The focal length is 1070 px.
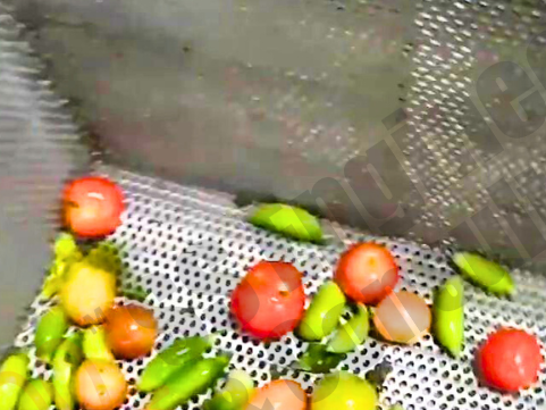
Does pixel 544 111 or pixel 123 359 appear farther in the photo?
pixel 123 359

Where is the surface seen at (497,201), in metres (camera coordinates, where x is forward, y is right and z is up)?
(0.94, 0.20, 0.00)

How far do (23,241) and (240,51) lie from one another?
0.30 m

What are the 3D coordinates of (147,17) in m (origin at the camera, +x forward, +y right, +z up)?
(0.89, -0.10, 0.15)

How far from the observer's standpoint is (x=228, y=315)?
1025 mm

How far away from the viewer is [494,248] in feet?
3.28

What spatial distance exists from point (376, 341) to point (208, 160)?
0.24 meters

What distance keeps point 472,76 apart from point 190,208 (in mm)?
358

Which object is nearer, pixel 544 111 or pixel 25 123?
pixel 544 111

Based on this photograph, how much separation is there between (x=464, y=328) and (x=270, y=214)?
0.21 m

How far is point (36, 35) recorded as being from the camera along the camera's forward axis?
948 mm

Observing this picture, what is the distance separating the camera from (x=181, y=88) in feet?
3.13

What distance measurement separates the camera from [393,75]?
859 millimetres

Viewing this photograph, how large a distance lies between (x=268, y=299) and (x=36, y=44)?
0.99ft

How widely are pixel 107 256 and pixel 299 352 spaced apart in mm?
209

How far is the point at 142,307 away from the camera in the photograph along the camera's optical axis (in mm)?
1034

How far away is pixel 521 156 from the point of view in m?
0.88

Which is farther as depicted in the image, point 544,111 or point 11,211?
point 11,211

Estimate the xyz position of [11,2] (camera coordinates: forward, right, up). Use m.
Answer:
(0.92, -0.22, 0.17)

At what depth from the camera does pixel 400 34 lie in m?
0.82

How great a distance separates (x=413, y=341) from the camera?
3.24 ft
